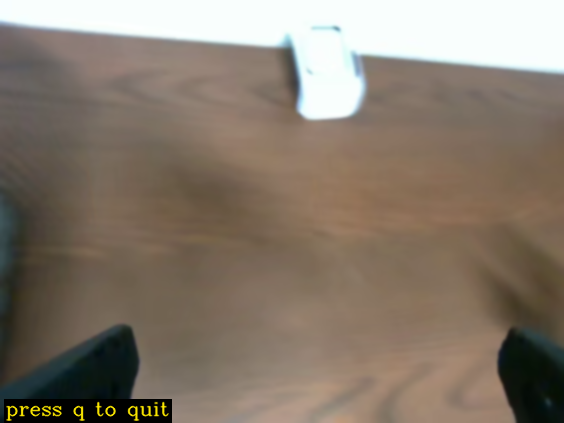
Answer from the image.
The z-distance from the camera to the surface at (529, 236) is 0.59 meters.
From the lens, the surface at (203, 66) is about 0.59 meters away.
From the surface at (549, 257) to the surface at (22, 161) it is 0.75 meters.
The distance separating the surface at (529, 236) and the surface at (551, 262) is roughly 0.05 meters.
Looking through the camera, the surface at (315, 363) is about 0.44 meters away.
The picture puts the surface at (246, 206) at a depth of 0.51 meters.
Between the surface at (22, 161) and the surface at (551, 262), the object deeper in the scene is the surface at (551, 262).
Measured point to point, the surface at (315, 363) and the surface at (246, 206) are 0.21 meters apart.
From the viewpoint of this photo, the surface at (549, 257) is 0.58 meters away.
